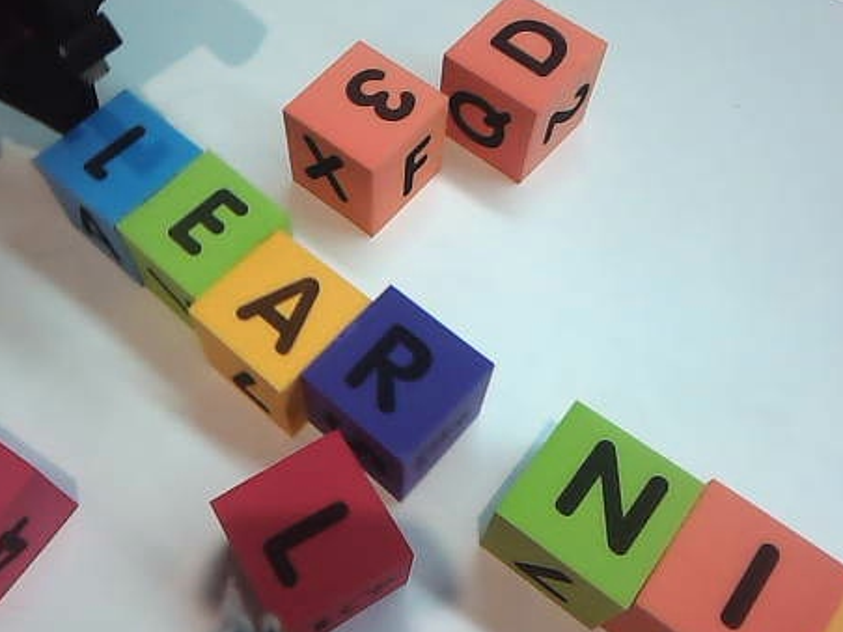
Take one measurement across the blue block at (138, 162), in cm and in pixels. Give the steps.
Actual size ~ 6.1 cm
Edges: (80, 228), (170, 126)
Size in pixels = sqrt((170 - 80)**2 + (228 - 126)**2) = 136 px
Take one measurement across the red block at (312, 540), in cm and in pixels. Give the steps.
Actual size ~ 5.0 cm
Edges: (248, 579), (381, 499)
Size in pixels = sqrt((381 - 248)**2 + (579 - 499)**2) = 155 px
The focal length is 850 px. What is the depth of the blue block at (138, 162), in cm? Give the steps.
Distance from the camera = focal length * actual size / size in pixels = 850 * 6.1 / 136 = 38.1 cm
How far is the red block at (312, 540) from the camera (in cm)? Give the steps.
Distance from the camera = focal length * actual size / size in pixels = 850 * 5.0 / 155 = 27.4 cm
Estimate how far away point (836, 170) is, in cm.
39.4
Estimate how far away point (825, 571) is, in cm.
26.8
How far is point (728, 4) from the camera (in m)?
0.442
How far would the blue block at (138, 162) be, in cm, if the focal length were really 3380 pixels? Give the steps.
Distance from the camera = focal length * actual size / size in pixels = 3380 * 6.1 / 136 = 151.6 cm
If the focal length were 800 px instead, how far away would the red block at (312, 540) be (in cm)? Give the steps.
Distance from the camera = focal length * actual size / size in pixels = 800 * 5.0 / 155 = 25.8 cm
